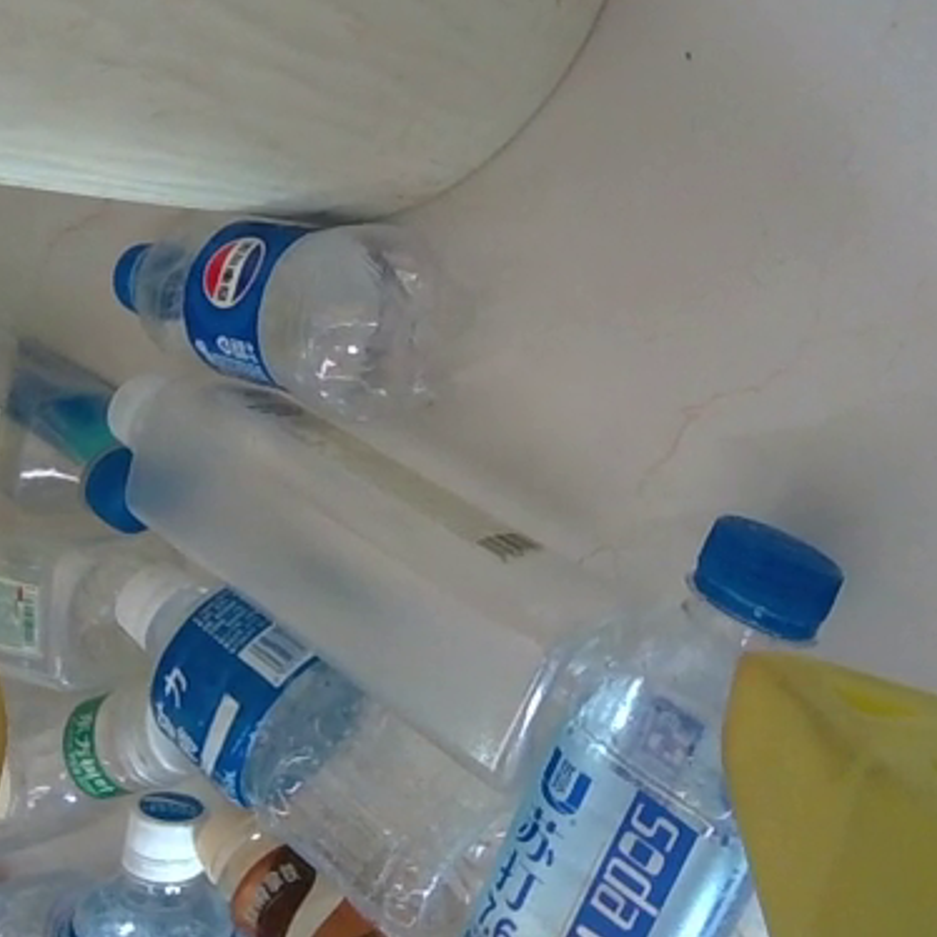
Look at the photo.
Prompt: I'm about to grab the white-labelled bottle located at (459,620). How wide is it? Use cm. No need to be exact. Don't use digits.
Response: Six centimetres

